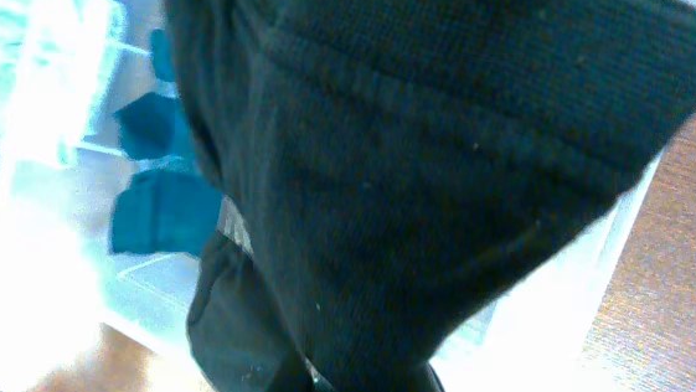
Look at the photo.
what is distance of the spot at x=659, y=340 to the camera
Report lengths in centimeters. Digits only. 29.0
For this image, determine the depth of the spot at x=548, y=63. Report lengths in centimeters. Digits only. 7.4
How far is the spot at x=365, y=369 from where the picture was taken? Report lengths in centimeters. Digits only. 7.3
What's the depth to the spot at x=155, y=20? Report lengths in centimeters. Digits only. 35.1
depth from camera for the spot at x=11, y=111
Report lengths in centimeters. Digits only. 41.7
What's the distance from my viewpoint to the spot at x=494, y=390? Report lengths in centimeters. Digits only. 31.9
